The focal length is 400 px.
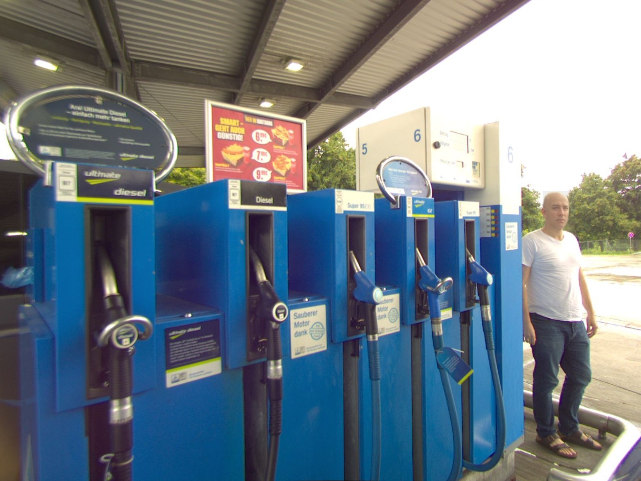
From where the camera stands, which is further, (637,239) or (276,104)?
(637,239)

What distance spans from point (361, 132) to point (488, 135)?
711 mm

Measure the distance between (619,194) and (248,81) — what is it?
58464 mm

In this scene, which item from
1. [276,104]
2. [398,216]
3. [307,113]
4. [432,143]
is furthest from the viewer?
[432,143]

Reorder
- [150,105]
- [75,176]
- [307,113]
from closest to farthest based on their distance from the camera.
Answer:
[150,105]
[307,113]
[75,176]

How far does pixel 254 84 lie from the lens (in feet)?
4.90

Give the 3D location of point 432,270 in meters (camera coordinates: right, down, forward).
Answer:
(5.00, 1.30, 17.54)

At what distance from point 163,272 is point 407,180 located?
145 cm

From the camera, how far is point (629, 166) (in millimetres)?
48927

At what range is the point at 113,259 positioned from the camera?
145cm

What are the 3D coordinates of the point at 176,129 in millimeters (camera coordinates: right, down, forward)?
(-372, -278, 1044)

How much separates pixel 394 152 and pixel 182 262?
4.29 feet

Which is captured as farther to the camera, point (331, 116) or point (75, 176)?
point (75, 176)

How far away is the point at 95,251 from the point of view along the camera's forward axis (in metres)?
1.47

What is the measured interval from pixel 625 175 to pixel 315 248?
6014 cm

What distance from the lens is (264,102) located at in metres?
1.55

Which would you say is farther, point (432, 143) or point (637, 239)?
point (637, 239)

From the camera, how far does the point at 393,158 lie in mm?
1744

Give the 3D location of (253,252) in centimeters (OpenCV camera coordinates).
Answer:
(-31, 5, 185)

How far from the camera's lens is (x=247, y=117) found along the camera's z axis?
138cm

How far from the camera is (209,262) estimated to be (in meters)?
2.41

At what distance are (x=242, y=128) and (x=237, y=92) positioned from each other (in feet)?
0.96

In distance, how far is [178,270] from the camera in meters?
2.37
